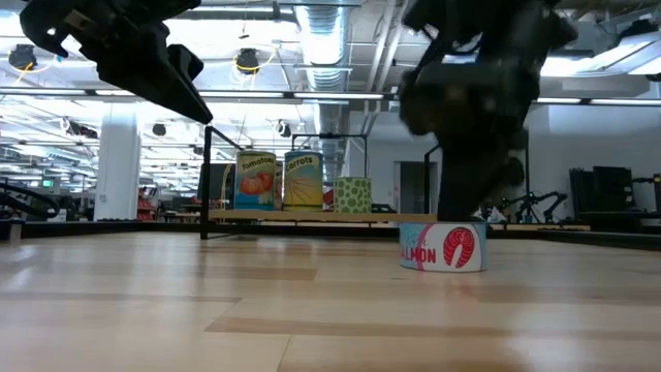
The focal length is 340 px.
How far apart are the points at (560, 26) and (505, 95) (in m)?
0.151
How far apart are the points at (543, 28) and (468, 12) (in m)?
0.065
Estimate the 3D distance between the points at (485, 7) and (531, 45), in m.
0.049
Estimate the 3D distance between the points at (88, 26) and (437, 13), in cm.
26.8
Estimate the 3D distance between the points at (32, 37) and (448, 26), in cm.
30.3
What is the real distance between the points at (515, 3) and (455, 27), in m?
0.056
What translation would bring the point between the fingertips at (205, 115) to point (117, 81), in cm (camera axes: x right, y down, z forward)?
-5.9, -2.1, -3.2
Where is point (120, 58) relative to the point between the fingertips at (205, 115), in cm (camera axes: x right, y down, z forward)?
-5.1, -3.6, -4.0
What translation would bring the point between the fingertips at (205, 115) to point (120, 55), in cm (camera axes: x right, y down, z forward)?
-4.9, -3.7, -4.2
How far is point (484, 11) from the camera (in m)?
0.277
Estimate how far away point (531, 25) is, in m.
0.280
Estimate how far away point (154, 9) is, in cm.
30.2
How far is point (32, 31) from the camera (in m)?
0.206
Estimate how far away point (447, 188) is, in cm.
26.8
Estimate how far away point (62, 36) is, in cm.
24.0
